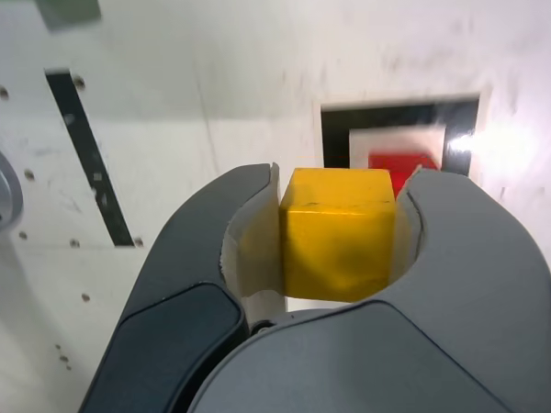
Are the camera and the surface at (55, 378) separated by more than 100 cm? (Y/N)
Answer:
N
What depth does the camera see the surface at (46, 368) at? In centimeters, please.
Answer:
43.2 cm, roughly.
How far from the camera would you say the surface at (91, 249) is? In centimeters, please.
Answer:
Depth: 32.5 cm.
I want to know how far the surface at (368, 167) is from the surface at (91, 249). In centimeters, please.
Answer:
roughly 25.3 cm
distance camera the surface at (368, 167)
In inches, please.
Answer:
About 9.8 in.
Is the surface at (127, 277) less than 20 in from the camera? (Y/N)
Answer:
Y
